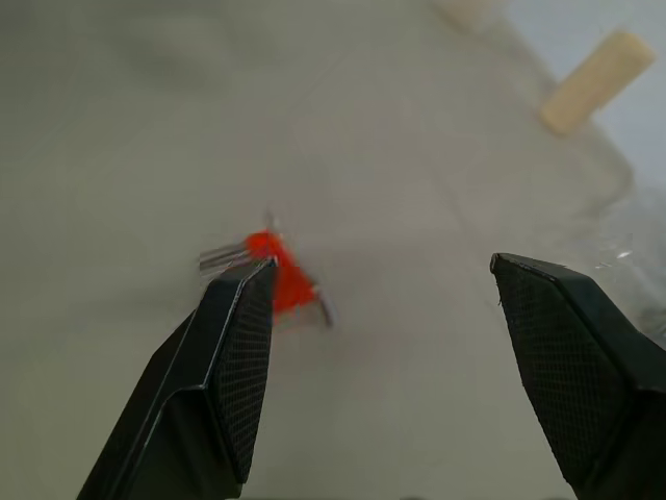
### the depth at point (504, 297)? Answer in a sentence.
The depth is 95 millimeters.

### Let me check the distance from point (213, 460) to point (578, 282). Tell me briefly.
About 69 millimeters apart.

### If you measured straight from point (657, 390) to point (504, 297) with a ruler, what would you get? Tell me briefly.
About 42 millimeters, straight-line.

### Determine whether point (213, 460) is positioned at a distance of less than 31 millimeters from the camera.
No

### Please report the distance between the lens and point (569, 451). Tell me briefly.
Roughly 69 millimeters.

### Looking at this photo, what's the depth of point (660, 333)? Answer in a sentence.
I'd say 343 millimeters.

